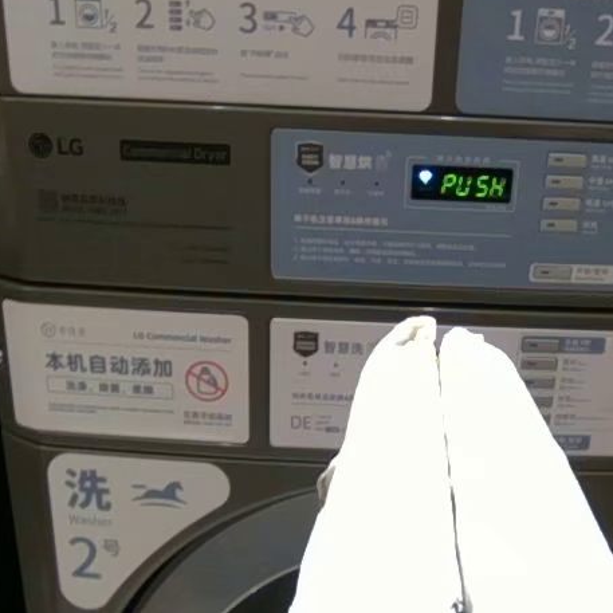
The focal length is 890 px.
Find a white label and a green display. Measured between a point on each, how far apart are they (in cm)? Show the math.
White label: at (144, 19), depth ≈ 57.4 cm
Green display: at (447, 184), depth ≈ 61.3 cm
Offset across the image ≈ 22.2 cm
Depth offset = 61.3 − 57.4 = 3.9 cm
Straight-line distance = √(offset across the image² + depth offset²) = √(22.2² + 3.9²) = 22.5 cm
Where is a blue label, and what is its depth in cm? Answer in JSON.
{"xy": [608, 43], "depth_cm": 57.9}
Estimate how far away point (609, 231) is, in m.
0.629
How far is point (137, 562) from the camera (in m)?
0.747
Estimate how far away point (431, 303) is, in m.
0.651
